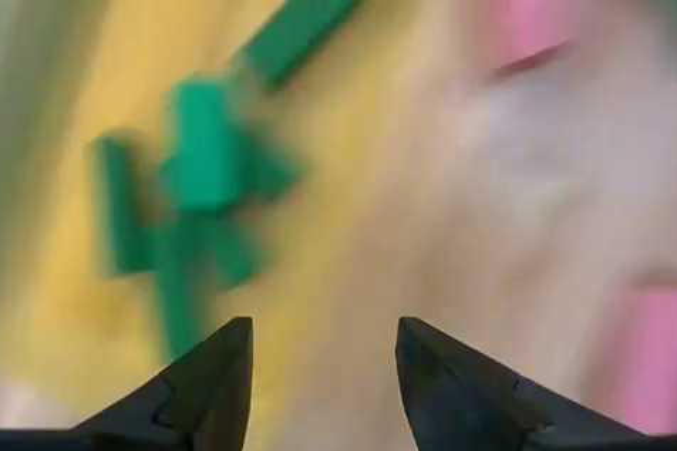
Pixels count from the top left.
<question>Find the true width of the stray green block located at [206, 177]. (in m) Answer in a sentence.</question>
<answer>From the image, the width of the stray green block located at [206, 177] is estimated at 0.031 m.</answer>
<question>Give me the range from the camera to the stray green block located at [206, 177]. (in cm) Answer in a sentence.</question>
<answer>The stray green block located at [206, 177] lies at roughly 21.8 cm from the camera.</answer>
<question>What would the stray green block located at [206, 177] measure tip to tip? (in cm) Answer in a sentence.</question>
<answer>End to end, the stray green block located at [206, 177] spans about 6.1 cm.</answer>
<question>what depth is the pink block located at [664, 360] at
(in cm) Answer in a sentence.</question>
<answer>The distance from the camera to the pink block located at [664, 360] is 19.3 cm.</answer>
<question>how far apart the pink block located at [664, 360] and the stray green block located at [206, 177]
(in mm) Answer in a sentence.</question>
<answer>The 3D distance between the pink block located at [664, 360] and the stray green block located at [206, 177] comes to 216 mm.</answer>
